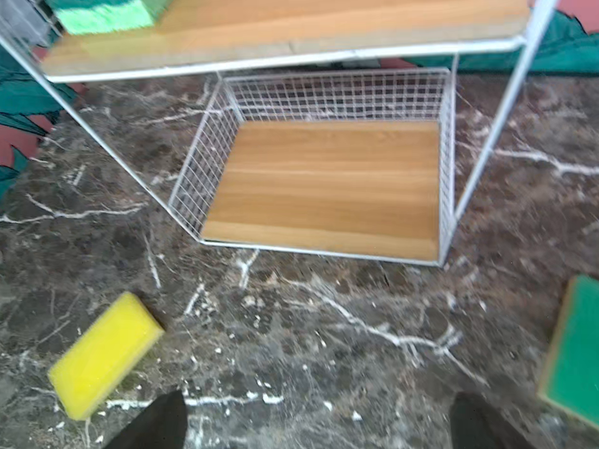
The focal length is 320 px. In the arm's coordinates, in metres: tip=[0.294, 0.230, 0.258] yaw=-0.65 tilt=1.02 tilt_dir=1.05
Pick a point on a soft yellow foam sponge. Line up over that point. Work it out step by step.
Soft yellow foam sponge: pixel (97, 362)
Spot straight below the gripper: (367, 428)
Gap right in the picture ≈ -0.292 m
Gap up in the picture ≈ 0.060 m
Picture right, in the arm's axes = (cos(yaw), sin(yaw)) = (cos(-0.65), sin(-0.65)) = (0.796, -0.605)
Picture up, in the arm's axes = (-sin(yaw), cos(yaw)) = (0.605, 0.796)
Move = gap right × picture right + gap up × picture up = -0.292 × (0.796, -0.605) + 0.060 × (0.605, 0.796) = (-0.196, 0.224) m
New position = tip + move = (0.294, 0.230) + (-0.196, 0.224) = (0.098, 0.454) m
Distance to move = √((-0.196)² + 0.224²) = 0.298 m
Lined up already (within 0.02 m)? 0.298 ≥ 0.02, so no
